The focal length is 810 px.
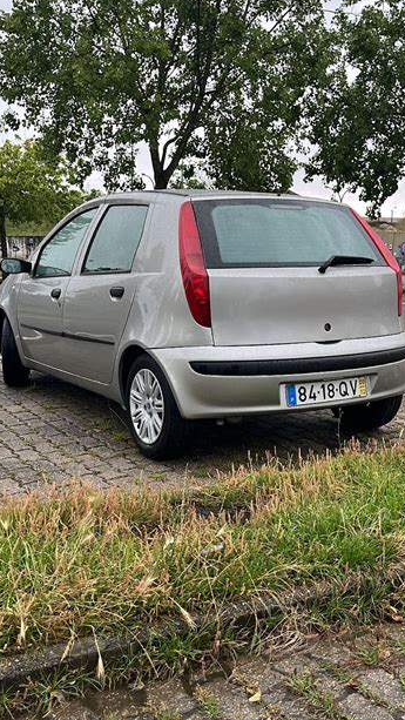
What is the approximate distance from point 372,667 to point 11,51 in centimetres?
1897

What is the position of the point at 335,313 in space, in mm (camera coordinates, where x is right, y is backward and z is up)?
(766, -4648, 271)

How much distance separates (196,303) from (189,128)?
1730 cm

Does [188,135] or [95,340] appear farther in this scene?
[188,135]

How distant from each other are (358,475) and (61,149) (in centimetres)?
1803

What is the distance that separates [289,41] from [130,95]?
14.2 ft

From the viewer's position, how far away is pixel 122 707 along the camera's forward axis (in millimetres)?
2326

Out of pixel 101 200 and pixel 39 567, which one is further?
pixel 101 200

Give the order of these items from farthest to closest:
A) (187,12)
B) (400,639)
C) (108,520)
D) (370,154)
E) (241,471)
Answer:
(370,154) → (187,12) → (241,471) → (108,520) → (400,639)

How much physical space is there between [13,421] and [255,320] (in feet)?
7.19

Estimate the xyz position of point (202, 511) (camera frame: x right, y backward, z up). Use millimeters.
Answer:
(0, -3709, -691)

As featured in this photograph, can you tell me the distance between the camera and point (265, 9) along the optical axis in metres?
20.3

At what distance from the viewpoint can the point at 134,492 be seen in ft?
12.1

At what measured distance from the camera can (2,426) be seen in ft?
18.2

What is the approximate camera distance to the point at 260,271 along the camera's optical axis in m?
4.43

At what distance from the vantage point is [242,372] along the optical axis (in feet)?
14.0

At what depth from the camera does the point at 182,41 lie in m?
20.3

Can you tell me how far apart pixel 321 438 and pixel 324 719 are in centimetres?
324

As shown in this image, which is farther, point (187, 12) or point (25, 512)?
point (187, 12)

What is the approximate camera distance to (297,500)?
3566 millimetres

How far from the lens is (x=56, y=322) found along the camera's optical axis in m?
5.85

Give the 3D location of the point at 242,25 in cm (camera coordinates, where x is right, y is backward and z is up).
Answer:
(94, -1893, 792)

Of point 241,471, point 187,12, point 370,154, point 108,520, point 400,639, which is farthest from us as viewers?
point 370,154
